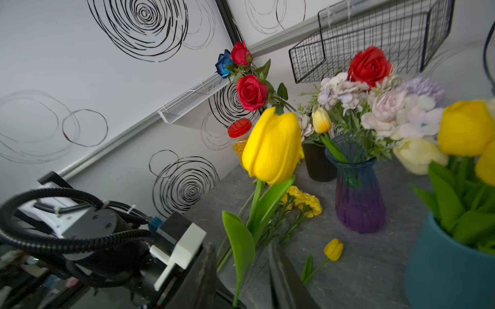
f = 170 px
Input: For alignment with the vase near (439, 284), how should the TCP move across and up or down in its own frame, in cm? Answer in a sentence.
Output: Go 25.8 centimeters to the right and 15.8 centimeters down.
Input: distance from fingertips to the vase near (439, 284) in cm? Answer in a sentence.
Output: That's about 31.1 centimeters.
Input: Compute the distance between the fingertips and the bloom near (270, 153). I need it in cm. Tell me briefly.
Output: 5.4 centimeters from the fingertips.
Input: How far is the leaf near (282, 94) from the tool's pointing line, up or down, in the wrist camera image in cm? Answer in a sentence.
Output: Shift 2.1 centimeters up to line up.
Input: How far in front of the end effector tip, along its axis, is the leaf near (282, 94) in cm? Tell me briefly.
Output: About 36.9 centimeters.
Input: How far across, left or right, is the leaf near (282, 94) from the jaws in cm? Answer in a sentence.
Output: That's 9.3 centimeters to the right.
